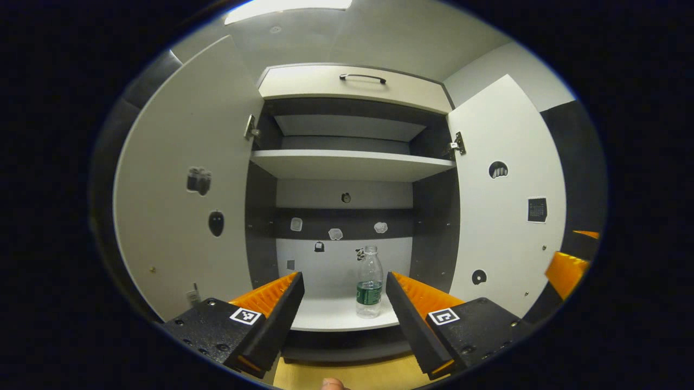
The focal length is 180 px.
In camera coordinates, the spot at pixel (x=486, y=177) has a depth of 10.0 inches.
Of the spot at pixel (x=429, y=272) and the spot at pixel (x=371, y=322), the camera is closer to the spot at pixel (x=371, y=322).
The spot at pixel (x=472, y=265) has a depth from the camera of 10.1 inches.
